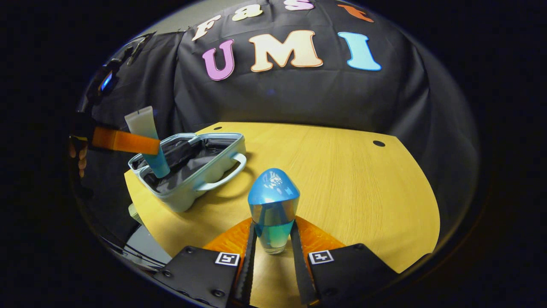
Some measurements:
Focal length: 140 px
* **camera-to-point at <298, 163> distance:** 41.3 cm
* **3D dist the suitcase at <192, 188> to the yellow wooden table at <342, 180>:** 37.2 cm
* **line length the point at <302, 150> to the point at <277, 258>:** 38.7 cm
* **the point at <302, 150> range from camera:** 47.4 cm
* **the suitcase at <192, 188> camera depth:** 27.0 cm
